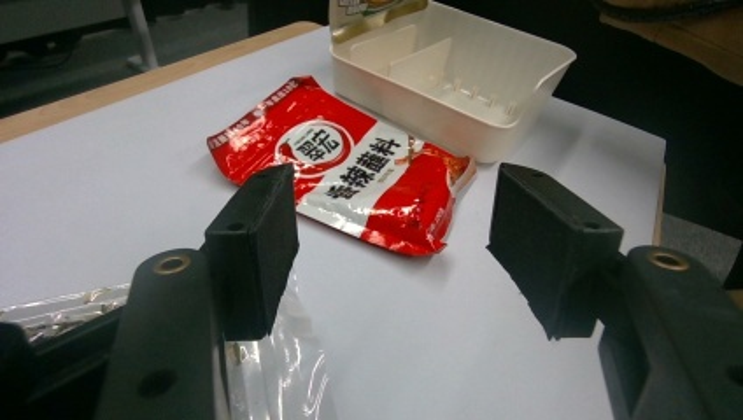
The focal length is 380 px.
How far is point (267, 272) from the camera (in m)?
0.082
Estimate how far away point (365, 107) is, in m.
0.426
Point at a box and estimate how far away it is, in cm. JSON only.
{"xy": [458, 76], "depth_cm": 47.3}
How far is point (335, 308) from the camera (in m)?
0.250
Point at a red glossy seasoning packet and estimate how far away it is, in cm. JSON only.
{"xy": [381, 181], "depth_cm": 32.9}
